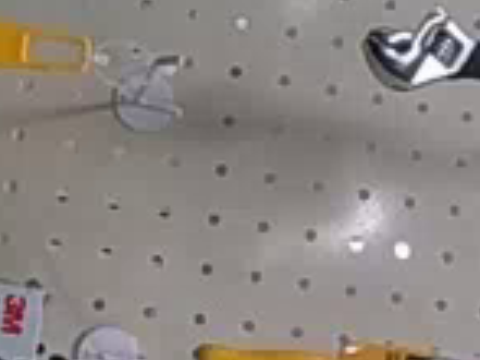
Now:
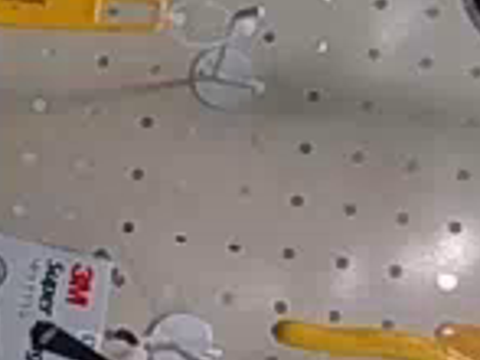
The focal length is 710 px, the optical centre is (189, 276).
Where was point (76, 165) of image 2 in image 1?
[3, 186]
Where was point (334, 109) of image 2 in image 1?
[248, 133]
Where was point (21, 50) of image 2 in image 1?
out of view
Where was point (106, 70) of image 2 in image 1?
[30, 94]
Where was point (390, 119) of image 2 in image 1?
[299, 143]
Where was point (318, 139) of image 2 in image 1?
[233, 161]
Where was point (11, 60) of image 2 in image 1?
out of view
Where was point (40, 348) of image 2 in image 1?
out of view
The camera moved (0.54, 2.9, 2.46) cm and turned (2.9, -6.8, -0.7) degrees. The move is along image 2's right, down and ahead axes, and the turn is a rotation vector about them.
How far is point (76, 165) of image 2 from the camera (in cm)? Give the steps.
In image 1: (3, 186)
Lens distortion: small
With the camera's turn undone = (3, 186) rotated by (-2.9, 6.8, 0.7) degrees = (92, 222)
Shift in y = 222 - 165 = 57 px
Pixels from centre = 222 - 276 = -54 px
Depth = (focal length * move down - pixels from centre * move ahead) / shift = (710 * 2.9 - (-54) * 2.46) / 57 = (2059 - (-132.84)) / 57 = 2191.84 / 57 = 38.5 cm
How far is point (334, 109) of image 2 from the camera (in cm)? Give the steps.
In image 1: (248, 133)
Lens distortion: small
With the camera's turn undone = (248, 133) rotated by (-2.9, 6.8, 0.7) degrees = (335, 169)
Shift in y = 169 - 109 = 60 px
Pixels from centre = 169 - 276 = -107 px
Depth = (focal length * move down - pixels from centre * move ahead) / shift = (710 * 2.9 - (-107) * 2.46) / 60 = (2059 - (-263.22)) / 60 = 2322.22 / 60 = 38.7 cm
